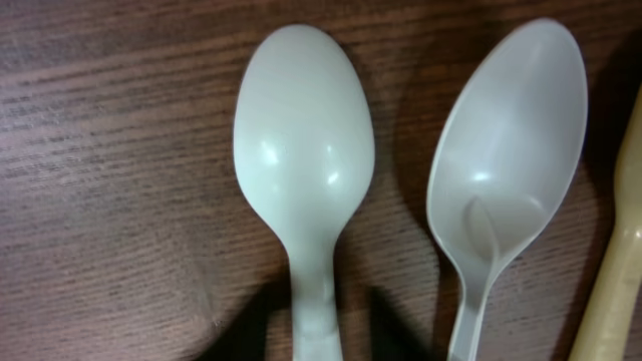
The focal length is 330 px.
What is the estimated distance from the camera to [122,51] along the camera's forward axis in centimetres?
7.6

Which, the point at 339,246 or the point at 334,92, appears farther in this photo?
the point at 339,246

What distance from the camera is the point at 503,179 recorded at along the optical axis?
0.260ft

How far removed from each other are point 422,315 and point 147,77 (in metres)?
0.104

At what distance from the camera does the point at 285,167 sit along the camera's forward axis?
76 millimetres

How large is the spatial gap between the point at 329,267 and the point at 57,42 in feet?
0.282

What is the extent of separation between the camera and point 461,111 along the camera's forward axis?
0.071 m

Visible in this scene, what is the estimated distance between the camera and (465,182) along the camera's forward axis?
79mm

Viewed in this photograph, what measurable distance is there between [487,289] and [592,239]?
4.0 centimetres

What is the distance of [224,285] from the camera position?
95 millimetres

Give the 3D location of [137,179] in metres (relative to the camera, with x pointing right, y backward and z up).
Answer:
(-0.047, -0.085, 0.000)

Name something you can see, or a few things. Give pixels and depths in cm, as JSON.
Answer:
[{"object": "white plastic spoon", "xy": [304, 150], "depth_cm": 7.5}]

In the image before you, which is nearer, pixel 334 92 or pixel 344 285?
pixel 334 92

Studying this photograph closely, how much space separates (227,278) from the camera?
9.5 centimetres

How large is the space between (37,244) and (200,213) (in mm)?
45

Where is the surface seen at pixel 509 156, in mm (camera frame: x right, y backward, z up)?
(45, -76, 5)

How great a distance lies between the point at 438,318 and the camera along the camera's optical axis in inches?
4.11
